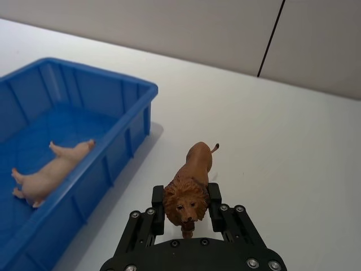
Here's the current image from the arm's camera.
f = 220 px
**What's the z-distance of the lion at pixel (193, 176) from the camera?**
Roughly 0.166 m

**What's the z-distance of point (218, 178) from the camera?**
Roughly 0.271 m

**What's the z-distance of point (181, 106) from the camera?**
Roughly 0.375 m

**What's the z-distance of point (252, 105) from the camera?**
Roughly 0.395 m

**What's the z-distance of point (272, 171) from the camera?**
Roughly 0.285 m

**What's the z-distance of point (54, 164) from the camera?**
Roughly 0.224 m

